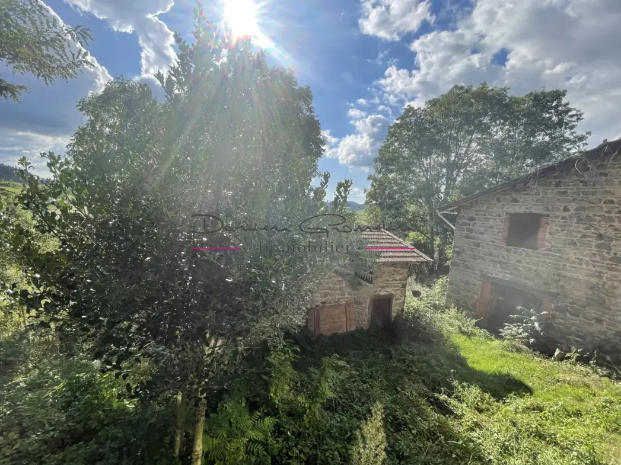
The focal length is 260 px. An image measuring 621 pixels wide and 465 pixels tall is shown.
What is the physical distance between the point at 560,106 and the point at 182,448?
25098 millimetres

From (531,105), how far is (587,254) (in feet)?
48.5

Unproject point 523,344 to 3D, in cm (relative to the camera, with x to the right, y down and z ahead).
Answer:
(667, 353, 839)

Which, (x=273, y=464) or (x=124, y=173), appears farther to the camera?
(x=273, y=464)

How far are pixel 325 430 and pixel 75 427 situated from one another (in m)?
3.65

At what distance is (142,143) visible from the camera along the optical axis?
2382 millimetres

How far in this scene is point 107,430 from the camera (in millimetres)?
3395

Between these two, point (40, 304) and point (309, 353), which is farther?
point (309, 353)

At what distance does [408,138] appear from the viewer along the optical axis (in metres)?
19.3

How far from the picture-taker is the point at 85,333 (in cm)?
240

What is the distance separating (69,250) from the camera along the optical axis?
2.44 meters

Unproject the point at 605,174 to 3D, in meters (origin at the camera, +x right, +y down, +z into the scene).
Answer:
(8.05, -1.60, 7.40)

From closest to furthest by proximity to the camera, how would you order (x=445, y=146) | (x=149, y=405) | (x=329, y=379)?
1. (x=149, y=405)
2. (x=329, y=379)
3. (x=445, y=146)

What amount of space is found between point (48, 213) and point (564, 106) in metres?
25.2

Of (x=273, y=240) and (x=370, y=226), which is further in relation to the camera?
(x=370, y=226)

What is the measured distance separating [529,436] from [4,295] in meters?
7.72

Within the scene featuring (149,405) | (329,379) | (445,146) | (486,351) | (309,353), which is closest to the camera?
(149,405)

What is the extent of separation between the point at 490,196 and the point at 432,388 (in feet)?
23.2

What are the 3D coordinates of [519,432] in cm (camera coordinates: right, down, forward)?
(371, 356, 474)

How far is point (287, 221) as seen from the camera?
275 cm

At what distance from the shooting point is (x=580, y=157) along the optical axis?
7471mm

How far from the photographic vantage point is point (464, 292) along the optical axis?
1032 cm

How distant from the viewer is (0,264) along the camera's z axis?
455 centimetres
